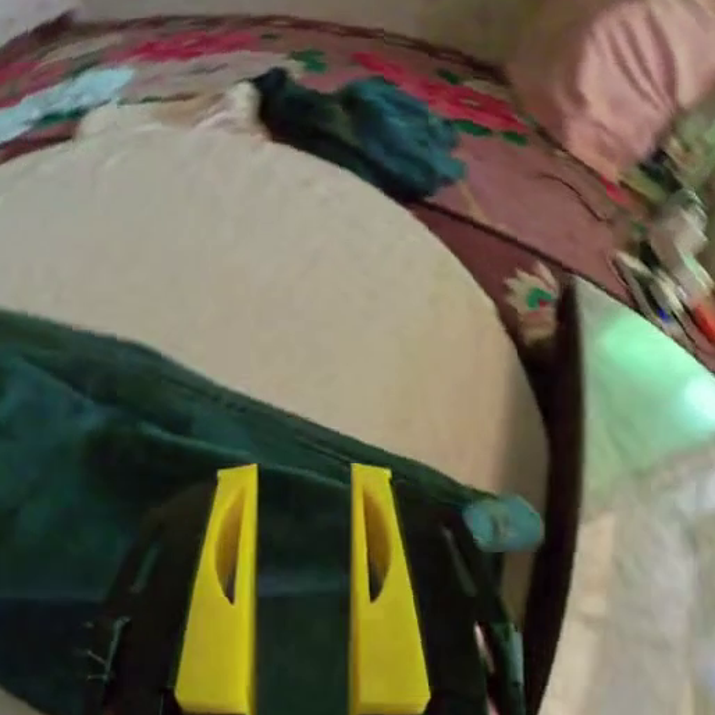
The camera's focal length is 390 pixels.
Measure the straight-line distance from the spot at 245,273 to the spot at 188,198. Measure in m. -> Looks like 0.154m.
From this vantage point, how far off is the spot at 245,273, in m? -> The camera is 0.372m from the spot at 245,273.
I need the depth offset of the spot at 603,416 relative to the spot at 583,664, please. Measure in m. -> My estimate is 0.119m.
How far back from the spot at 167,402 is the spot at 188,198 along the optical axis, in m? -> Looks like 0.175m.
